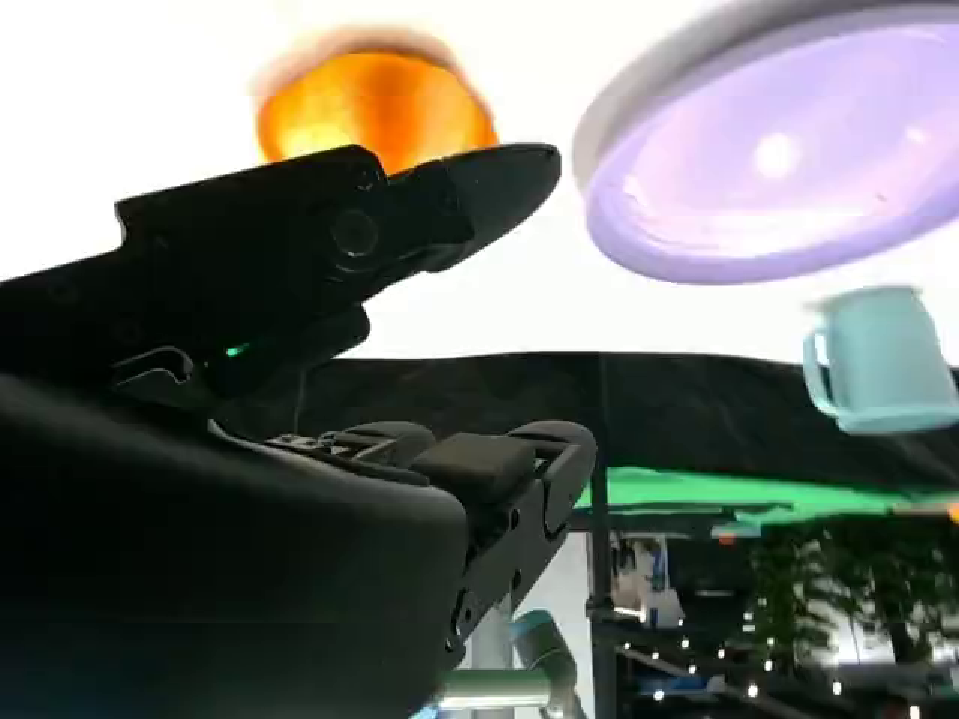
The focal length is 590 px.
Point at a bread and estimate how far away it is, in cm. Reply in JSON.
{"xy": [376, 105], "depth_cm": 23.2}
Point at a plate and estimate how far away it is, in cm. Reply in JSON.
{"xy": [779, 158], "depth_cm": 28.8}
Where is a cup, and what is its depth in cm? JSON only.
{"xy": [884, 361], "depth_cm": 42.1}
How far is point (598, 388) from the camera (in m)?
0.881
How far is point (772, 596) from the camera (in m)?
3.815
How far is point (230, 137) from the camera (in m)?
0.271
